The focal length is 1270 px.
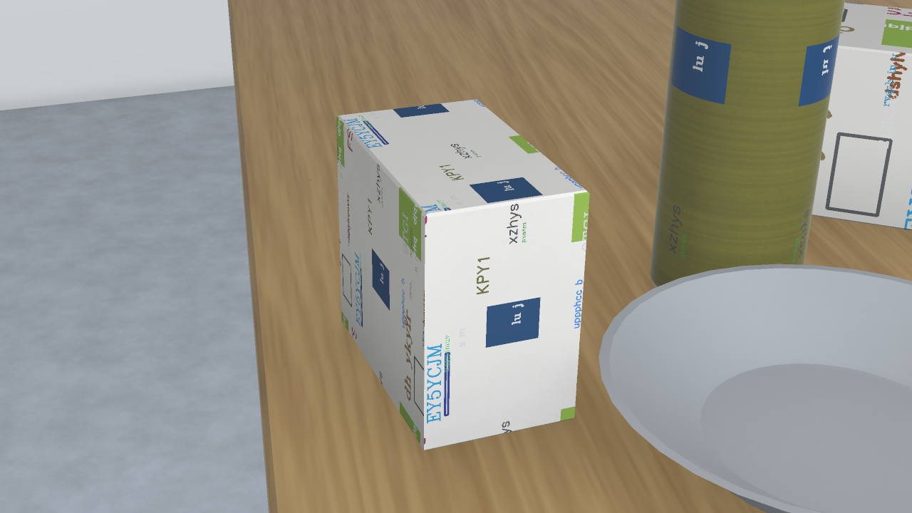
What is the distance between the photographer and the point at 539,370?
369 millimetres

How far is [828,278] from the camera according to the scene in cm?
42.0

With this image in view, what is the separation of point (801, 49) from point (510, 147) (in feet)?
0.320

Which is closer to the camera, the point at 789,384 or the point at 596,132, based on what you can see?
the point at 789,384

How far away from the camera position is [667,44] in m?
0.729

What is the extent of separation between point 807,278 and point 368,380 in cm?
14.9

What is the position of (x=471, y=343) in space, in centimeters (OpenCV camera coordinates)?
(0.4, 2.4, 35.6)

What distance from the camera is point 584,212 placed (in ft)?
1.151

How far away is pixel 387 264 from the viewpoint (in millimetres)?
371

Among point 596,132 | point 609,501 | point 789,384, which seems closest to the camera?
point 609,501

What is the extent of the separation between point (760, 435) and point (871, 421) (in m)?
0.036

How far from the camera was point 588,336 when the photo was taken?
1.401 ft

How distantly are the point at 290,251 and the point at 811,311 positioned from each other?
19.1cm

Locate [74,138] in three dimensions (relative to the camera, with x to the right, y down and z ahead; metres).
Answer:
(-0.803, -0.248, 2.675)

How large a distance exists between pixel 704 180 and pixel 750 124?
2.5 centimetres

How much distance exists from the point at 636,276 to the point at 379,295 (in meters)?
0.122

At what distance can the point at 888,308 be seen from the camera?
1.349 ft

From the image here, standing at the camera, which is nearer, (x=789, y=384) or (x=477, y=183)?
(x=477, y=183)

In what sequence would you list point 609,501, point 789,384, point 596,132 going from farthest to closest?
point 596,132, point 789,384, point 609,501

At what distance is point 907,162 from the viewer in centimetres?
49.5

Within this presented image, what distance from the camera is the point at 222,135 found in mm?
2707

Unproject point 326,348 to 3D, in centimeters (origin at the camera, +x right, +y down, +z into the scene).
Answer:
(-4.2, 3.0, 41.8)

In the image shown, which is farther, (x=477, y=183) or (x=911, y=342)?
(x=911, y=342)
